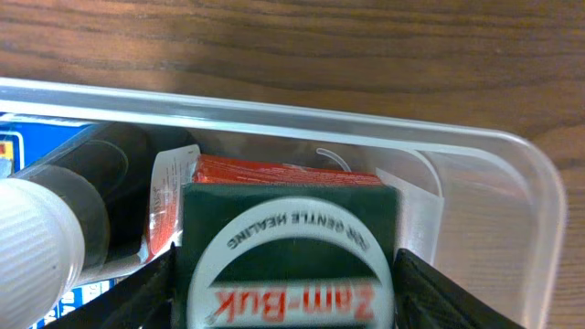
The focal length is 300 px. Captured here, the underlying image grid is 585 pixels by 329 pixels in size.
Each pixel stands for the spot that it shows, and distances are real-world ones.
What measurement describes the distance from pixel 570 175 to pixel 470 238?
0.067 metres

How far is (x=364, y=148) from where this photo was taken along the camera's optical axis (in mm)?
161

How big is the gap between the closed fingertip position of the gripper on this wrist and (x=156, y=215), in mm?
47

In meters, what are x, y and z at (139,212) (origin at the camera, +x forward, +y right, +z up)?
(0.091, -0.046, -0.015)

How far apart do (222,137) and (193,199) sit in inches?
3.28

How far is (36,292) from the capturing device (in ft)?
0.168

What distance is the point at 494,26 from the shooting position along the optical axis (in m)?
0.156

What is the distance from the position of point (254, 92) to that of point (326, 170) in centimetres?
5.6

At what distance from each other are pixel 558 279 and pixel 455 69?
14.4 cm

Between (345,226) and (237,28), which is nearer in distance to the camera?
(345,226)

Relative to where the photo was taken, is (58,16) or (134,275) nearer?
(134,275)

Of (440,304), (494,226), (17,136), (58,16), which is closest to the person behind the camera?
(440,304)

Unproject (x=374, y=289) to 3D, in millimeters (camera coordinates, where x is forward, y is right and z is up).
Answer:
(77, 22, -33)

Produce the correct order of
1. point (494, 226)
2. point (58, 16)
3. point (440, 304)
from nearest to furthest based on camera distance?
point (440, 304) → point (58, 16) → point (494, 226)

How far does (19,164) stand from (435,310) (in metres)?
0.160

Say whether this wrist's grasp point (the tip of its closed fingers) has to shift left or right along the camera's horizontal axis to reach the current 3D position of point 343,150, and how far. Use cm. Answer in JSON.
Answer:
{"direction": "right", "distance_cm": 2.9}

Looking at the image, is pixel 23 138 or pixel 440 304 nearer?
pixel 440 304

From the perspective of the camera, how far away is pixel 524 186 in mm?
169

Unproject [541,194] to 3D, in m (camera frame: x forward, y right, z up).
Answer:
(0.170, 0.146, -0.018)

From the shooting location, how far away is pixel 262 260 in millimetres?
75

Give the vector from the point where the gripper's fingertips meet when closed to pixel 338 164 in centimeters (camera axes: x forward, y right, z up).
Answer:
(6.7, 2.7, 3.4)

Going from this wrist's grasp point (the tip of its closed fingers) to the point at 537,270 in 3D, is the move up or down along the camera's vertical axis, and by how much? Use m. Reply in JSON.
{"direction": "down", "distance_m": 0.030}

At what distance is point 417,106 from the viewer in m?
0.160

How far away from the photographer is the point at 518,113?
16.3 centimetres

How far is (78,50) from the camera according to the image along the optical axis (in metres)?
0.147

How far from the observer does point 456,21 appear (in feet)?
0.506
